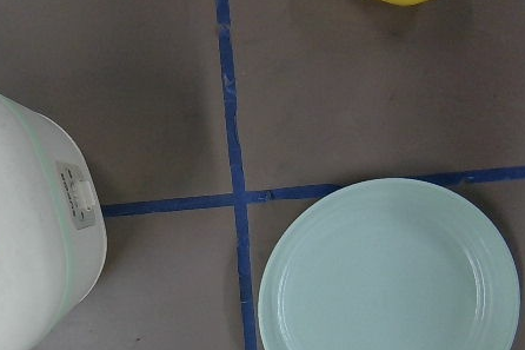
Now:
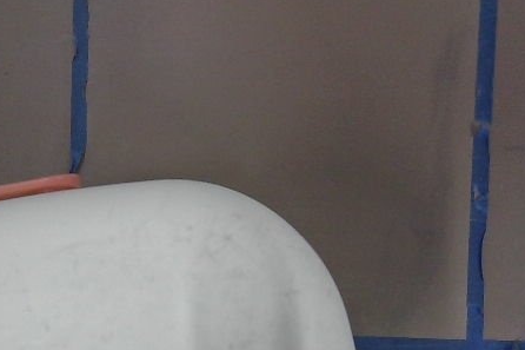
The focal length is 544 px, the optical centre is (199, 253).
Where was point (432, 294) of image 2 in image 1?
[203, 161]
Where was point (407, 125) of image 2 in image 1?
[168, 33]
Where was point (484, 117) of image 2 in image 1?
[224, 20]
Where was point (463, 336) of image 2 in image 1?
[230, 190]
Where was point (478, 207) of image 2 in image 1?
[229, 91]
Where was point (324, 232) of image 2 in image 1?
[117, 124]
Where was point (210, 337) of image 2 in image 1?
out of view
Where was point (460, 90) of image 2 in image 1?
[204, 1]
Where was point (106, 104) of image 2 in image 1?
out of view
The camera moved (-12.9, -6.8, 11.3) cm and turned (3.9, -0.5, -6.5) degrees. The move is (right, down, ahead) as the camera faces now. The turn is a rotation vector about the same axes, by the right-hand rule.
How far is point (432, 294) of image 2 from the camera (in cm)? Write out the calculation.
In image 1: (203, 161)
Lens distortion: small
Without the rotation = (203, 161) rotated by (-3.9, 0.5, 6.5) degrees = (216, 200)
Shift in x = 216 - 432 = -216 px
Pixels from centre = 216 - 199 = 17 px
Depth = (focal length * move right - pixels from centre * move ahead) / shift = (544 * (-12.9) - 17 * 11.3) / (-216) = (-7017.6 - 192.1) / (-216) = -7209.7 / (-216) = 33.4 cm
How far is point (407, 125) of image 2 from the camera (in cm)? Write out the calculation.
In image 1: (168, 33)
Lens distortion: small
Without the rotation = (168, 33) rotated by (-3.9, 0.5, 6.5) degrees = (196, 73)
Shift in x = 196 - 407 = -211 px
Pixels from centre = 196 - 199 = -3 px
Depth = (focal length * move right - pixels from centre * move ahead) / shift = (544 * (-12.9) - (-3) * 11.3) / (-211) = (-7017.6 - (-33.9)) / (-211) = -6983.7 / (-211) = 33.1 cm
